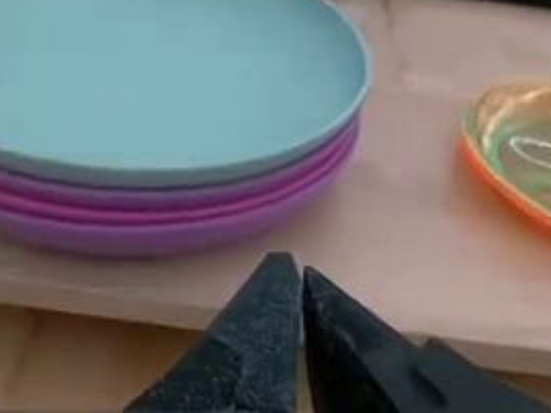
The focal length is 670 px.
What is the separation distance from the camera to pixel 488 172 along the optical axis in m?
0.28

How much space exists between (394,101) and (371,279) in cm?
14.9

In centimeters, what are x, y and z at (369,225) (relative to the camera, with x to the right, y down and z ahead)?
(3.7, 0.7, 26.7)

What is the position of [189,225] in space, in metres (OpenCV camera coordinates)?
(-0.027, 0.006, 0.209)

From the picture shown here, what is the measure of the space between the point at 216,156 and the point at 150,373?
0.273 feet

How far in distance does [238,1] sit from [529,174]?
0.519ft

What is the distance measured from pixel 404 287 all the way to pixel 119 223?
4.05 inches

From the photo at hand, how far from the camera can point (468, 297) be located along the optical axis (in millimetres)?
241

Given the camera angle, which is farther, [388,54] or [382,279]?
[388,54]

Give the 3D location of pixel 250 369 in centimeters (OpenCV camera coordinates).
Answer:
(-0.3, 1.6, 6.8)

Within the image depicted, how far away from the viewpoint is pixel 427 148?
0.33 metres

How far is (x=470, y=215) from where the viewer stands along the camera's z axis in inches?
11.15

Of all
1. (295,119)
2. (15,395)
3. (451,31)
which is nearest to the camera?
(15,395)

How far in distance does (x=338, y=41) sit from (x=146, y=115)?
0.09m

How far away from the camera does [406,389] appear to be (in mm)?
66

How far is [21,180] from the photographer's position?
19.3cm

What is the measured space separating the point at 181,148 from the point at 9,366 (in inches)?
3.97

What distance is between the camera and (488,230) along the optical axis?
275 millimetres

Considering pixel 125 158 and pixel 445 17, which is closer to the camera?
pixel 125 158

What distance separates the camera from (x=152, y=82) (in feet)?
0.92

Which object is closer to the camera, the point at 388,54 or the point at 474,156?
the point at 474,156

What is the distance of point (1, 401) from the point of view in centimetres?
22.4

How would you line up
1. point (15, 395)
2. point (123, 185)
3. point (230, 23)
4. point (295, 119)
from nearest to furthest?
point (123, 185)
point (15, 395)
point (295, 119)
point (230, 23)
